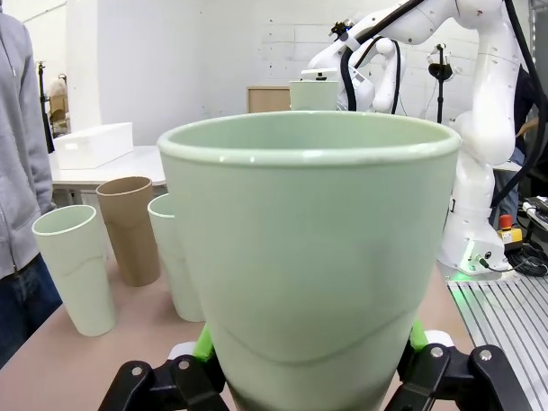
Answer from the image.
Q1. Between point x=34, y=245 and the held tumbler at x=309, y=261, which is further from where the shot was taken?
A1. Point x=34, y=245.

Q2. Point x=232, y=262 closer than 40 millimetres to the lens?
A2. No.

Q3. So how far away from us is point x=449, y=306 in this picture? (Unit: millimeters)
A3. Around 425 millimetres.

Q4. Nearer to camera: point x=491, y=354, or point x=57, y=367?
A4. Point x=491, y=354.

